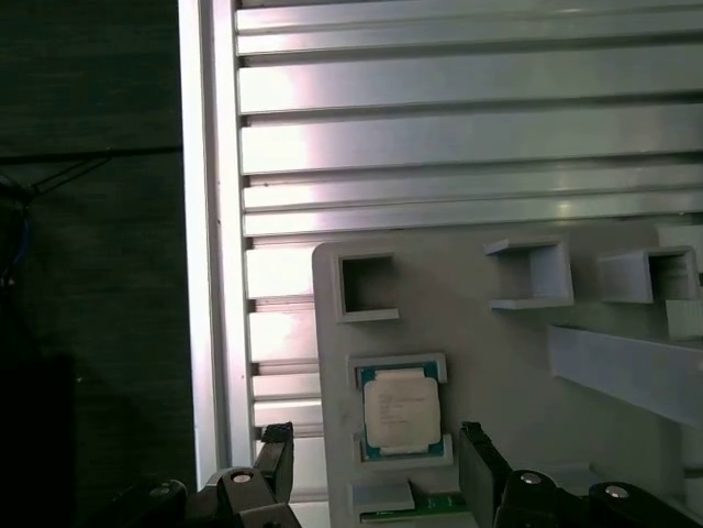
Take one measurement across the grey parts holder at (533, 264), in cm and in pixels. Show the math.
Real span ≈ 3.8 cm
Edge pixels: (525, 237), (533, 308)
Span in pixels = √((533 − 525)² + (308 − 237)²) = 71 px
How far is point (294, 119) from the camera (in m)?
0.28
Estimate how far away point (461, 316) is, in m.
0.27
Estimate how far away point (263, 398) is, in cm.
27.6
